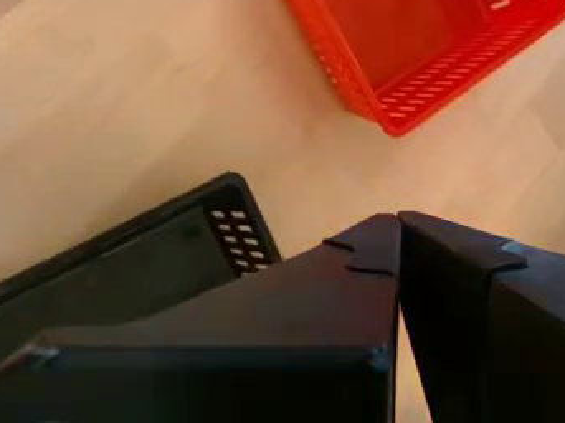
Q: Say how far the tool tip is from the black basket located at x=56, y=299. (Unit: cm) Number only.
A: 21.2
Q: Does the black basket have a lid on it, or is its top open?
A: The black basket's top is open, with no lid on it.
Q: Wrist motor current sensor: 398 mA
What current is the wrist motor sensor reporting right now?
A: 398 mA
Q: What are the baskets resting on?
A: They are resting on a light, wood-like surface.
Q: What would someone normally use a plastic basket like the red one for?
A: Holding or storing small items
